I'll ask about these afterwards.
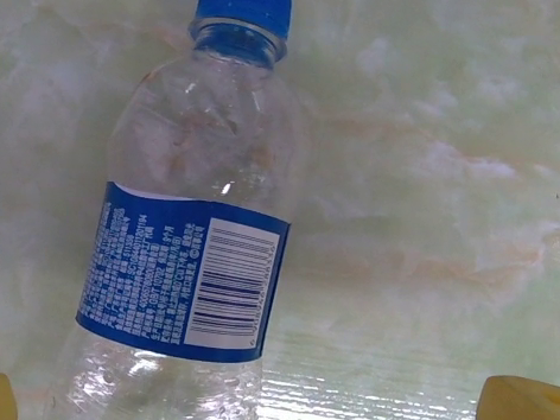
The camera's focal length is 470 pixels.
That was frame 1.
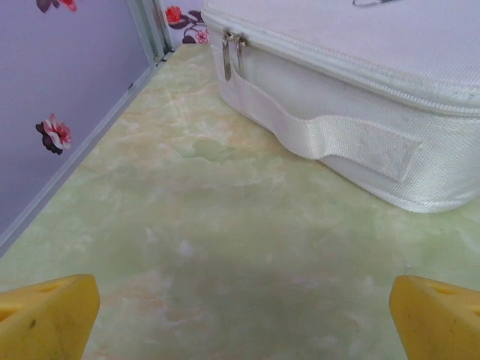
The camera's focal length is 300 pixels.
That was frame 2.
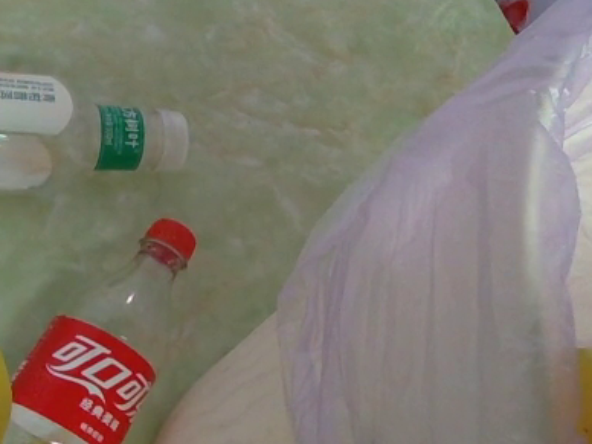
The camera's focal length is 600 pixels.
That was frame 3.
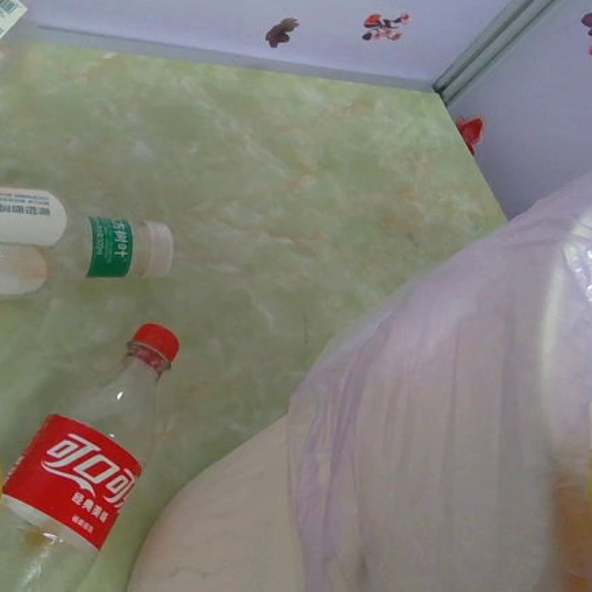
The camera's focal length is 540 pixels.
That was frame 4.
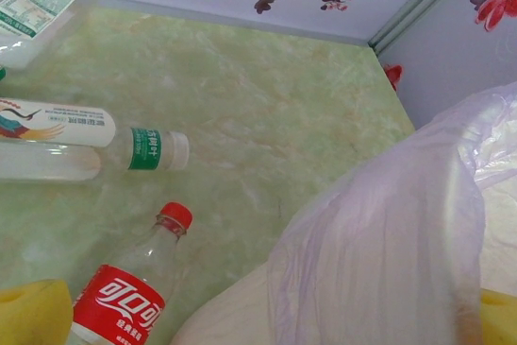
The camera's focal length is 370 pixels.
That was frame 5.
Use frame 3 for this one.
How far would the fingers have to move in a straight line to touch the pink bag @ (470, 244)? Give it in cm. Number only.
3.6
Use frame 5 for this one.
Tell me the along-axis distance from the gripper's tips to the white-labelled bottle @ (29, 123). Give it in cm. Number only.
19.7
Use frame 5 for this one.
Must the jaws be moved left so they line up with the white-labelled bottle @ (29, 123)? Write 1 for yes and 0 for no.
1
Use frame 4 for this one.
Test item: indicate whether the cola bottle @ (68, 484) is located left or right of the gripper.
left
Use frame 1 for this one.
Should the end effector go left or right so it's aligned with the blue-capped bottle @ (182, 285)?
left
